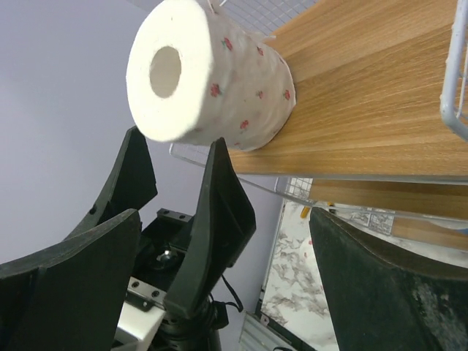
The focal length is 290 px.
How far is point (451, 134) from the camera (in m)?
0.149
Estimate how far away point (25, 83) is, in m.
0.616
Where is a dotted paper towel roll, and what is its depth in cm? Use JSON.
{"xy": [205, 83], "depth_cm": 18.9}
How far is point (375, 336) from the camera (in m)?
0.079
